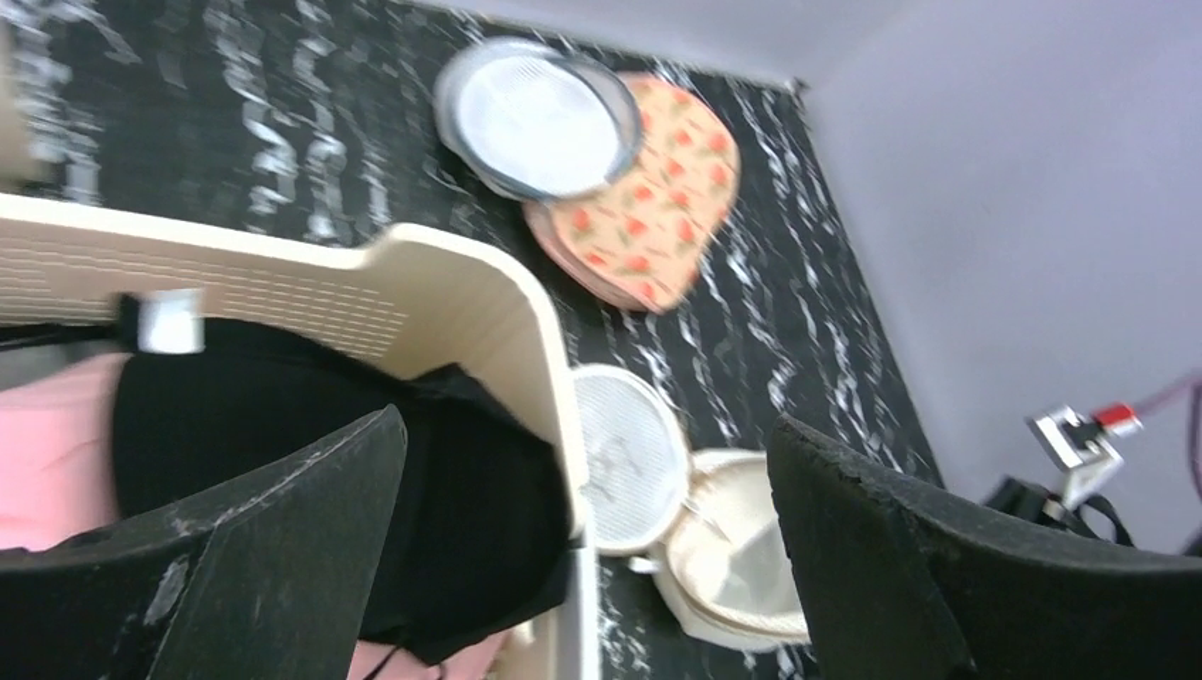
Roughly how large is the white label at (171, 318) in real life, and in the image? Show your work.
Physical size: about 2.4 cm
Endpoints: (171, 291), (171, 353)
Apparent size = 353 - 291 = 62 px
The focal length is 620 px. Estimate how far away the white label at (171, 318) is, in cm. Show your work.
Distance from the camera = focal length * physical size / apparent size = 620 * 2.4 / 62 = 24.0 cm
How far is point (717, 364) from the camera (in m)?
0.626
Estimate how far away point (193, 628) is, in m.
0.071
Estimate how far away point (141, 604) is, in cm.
6.3
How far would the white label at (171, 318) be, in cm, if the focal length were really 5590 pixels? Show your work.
Distance from the camera = focal length * physical size / apparent size = 5590 * 2.4 / 62 = 216.4 cm
